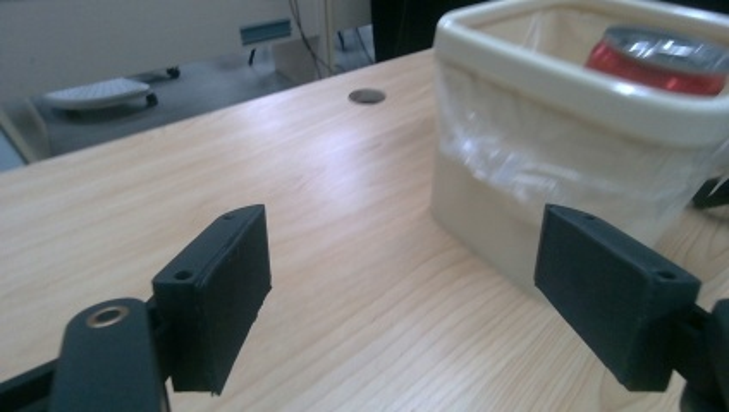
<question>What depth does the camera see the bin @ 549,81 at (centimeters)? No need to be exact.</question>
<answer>I'd estimate 18 cm.</answer>
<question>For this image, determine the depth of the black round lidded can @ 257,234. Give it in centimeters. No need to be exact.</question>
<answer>There isn't a black round lidded can in this view.</answer>
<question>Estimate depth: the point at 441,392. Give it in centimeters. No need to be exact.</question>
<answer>The camera is 21 cm from the point at 441,392.</answer>
